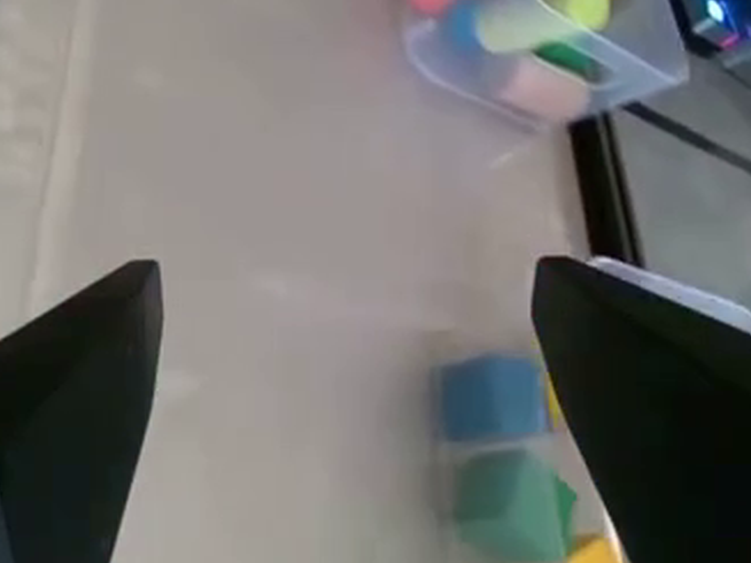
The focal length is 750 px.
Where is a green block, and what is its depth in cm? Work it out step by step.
Position in the image: (515, 499)
Edge pixels: (455, 506), (573, 506)
Size in the image = 573 - 455 = 118 px
True size ≈ 4.4 cm
Depth = focal length × true size / size in the image = 750 × 4.4 / 118 = 28.0 cm
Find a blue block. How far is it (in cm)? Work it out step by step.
Position in the image: (494, 407)
Edge pixels: (490, 355), (495, 439)
Size in the image = √((495 - 490)² + (439 - 355)²) = 84 px
True size ≈ 3.3 cm
Depth = focal length × true size / size in the image = 750 × 3.3 / 84 = 29.5 cm
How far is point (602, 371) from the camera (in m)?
0.088
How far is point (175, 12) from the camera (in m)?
0.323
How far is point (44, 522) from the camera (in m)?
0.070
